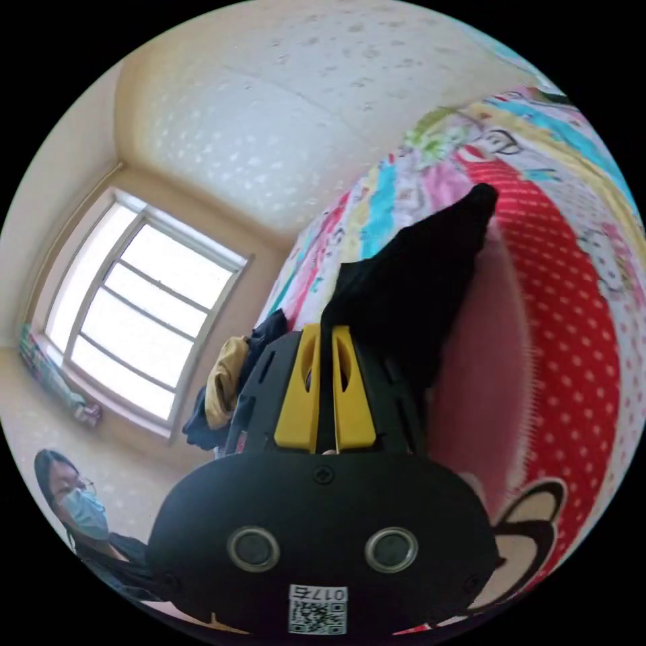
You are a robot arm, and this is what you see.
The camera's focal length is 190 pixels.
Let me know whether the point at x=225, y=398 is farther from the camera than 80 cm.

No.

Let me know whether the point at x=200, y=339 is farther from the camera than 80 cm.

Yes.

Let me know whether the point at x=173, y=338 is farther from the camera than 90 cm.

Yes.

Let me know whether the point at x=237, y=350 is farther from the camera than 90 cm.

No.

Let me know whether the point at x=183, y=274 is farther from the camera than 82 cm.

Yes.

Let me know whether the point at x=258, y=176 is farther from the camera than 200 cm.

No.

